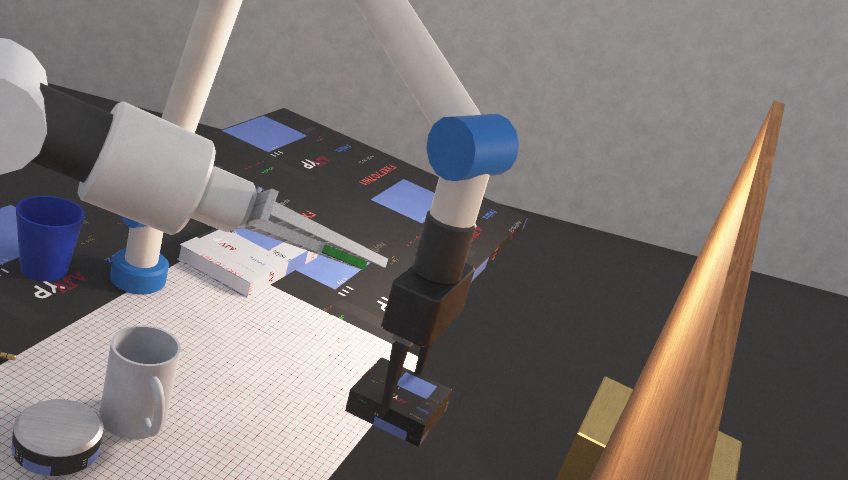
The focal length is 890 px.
Operator: Tell me which of the can at (57, 437) and the spot at (247, 296) sits nearer to the lens.
Robot: can at (57, 437)
Operator: Please tell me the depth of the mug at (139, 382) as seen from the camera. [centimetres] Just the number.
Robot: 93.1
Operator: How far is the box at (406, 404) away from the mug at (139, 382)? [centimetres] Just the number.
Robot: 28.4
Operator: What's the distance from my viewpoint to the spot at (710, 9)? [centimetres] Just the number.
Robot: 391.4
